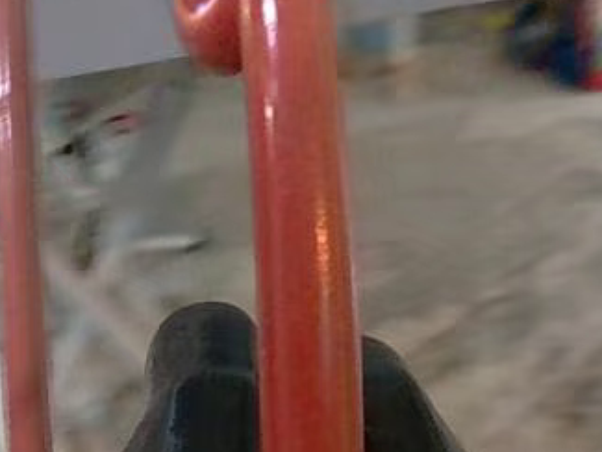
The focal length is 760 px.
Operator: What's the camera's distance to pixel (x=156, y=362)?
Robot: 8.2 centimeters
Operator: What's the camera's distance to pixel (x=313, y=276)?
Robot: 5.7 centimeters
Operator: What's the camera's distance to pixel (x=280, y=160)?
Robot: 5.9 centimeters
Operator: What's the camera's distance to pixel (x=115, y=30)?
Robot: 27.8 centimeters
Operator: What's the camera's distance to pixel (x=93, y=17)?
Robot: 27.2 centimeters
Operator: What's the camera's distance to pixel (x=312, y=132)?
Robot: 5.9 centimeters
